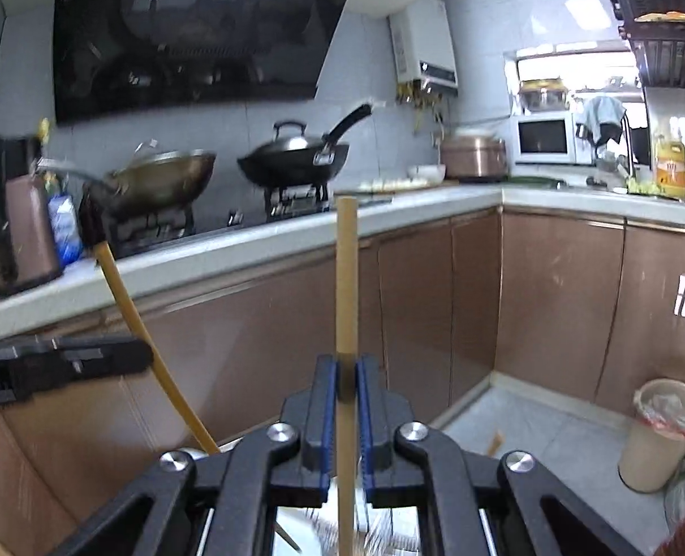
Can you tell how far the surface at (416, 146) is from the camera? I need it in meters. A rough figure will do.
The surface at (416, 146) sits about 1.58 meters away.

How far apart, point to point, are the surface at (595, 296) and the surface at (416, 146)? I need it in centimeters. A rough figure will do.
108 centimeters or so.

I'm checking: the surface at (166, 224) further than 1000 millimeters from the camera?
no

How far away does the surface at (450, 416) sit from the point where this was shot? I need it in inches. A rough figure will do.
Roughly 45 inches.

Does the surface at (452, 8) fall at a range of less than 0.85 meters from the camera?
no

